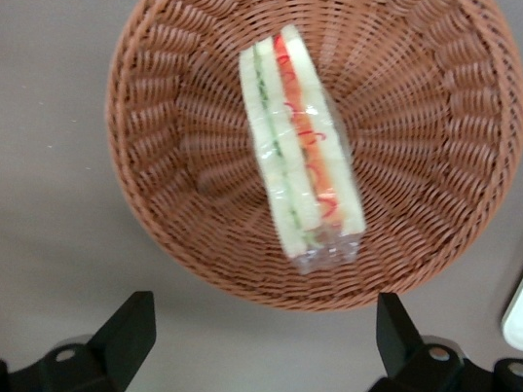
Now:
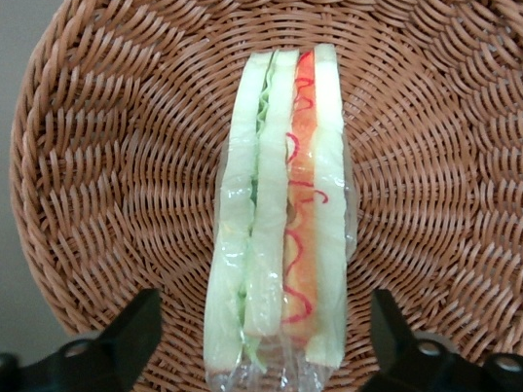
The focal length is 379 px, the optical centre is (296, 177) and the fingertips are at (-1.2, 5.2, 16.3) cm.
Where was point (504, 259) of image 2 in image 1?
[476, 124]
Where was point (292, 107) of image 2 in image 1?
[281, 82]
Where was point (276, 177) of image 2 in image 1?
[288, 135]
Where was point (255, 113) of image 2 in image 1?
[259, 96]
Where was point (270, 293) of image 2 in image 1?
[308, 204]
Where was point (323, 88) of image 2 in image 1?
[297, 60]
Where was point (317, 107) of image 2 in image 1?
[298, 76]
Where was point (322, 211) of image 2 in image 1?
[324, 145]
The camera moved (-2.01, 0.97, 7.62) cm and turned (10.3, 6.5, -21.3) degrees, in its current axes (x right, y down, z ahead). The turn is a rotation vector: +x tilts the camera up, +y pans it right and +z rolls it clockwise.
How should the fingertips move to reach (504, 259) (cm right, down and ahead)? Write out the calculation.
Same point in image 1: (476, 124)
Lens distortion: small
Without the rotation = (476, 124) rotated by (-10.3, -6.5, 21.3) degrees = (422, 250)
Disparity in x = 422 - 504 = -82 px
Pixels from centre = 422 - 296 = 126 px
Depth = (focal length * move right - pixels from centre * move ahead) / disparity = (379 * (-2.01) - 126 * 7.62) / (-82) = (-761.79 - 960.12) / (-82) = -1721.91 / (-82) = 21.0 cm
Right of the camera = (x - centre x) * depth / focal length = (504 - 296) * 21.0 / 379 = 11.5 cm
Down from the camera = (y - centre y) * depth / focal length = (259 - 177) * 21.0 / 379 = 4.5 cm
From the fingertips = (right, down, depth) - fingertips = (11.5, 4.5, 21.0) - (-1.2, 5.2, 16.3) = (12.7, -0.7, 4.7) cm
If I closed now, would that point be between the fingertips? no
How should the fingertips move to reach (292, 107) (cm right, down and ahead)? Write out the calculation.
Same point in image 1: (281, 82)
Lens distortion: small
Without the rotation = (281, 82) rotated by (-10.3, -6.5, 21.3) degrees = (262, 143)
Disparity in y = 143 - 107 = 36 px
Pixels from centre = 143 - 177 = -34 px
Depth = (focal length * move down - pixels from centre * move ahead) / disparity = (379 * 0.97 - (-34) * 7.62) / 36 = (367.63 - (-259.08)) / 36 = 626.71 / 36 = 17.4 cm
Right of the camera = (x - centre x) * depth / focal length = (292 - 296) * 17.4 / 379 = -0.2 cm
Down from the camera = (y - centre y) * depth / focal length = (107 - 177) * 17.4 / 379 = -3.2 cm
From the fingertips = (right, down, depth) - fingertips = (-0.2, -3.2, 17.4) - (-1.2, 5.2, 16.3) = (1.0, -8.4, 1.1) cm
If I closed now, would that point be between the fingertips? no
